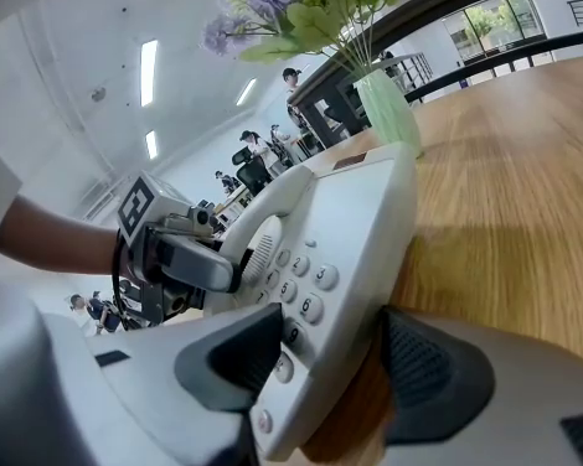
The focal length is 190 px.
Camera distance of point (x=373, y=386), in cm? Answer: 8.3 cm
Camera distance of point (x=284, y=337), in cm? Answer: 11.1 cm
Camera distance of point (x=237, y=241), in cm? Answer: 16.6 cm
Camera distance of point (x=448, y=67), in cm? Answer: 262.3 cm
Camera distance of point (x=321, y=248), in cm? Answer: 11.4 cm
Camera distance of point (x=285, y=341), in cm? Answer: 10.9 cm
